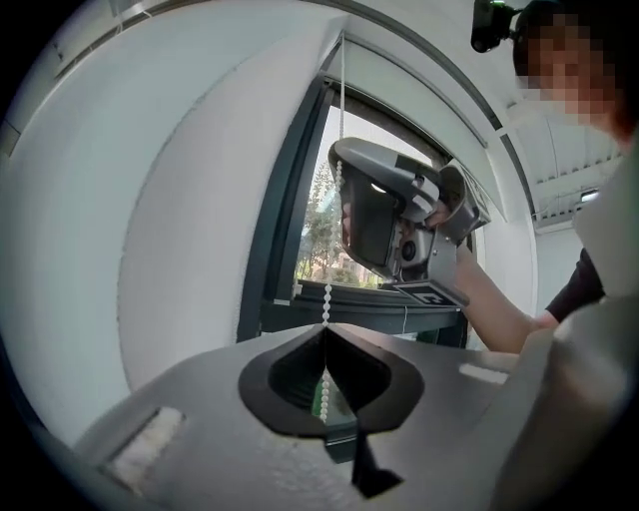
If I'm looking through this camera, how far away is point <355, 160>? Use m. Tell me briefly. The camera is separated from point <355, 160> by 0.117m.
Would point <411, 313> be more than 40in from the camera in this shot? nope
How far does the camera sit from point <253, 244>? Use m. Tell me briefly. From the lens, point <253, 244> is about 0.240m away.
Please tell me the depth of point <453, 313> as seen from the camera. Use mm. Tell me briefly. Point <453, 313> sits 449mm from the camera.
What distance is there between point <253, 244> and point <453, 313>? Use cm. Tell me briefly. Measured in 3D, the distance from point <253, 244> to point <453, 313> is 70.9cm.
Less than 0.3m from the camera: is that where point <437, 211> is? yep
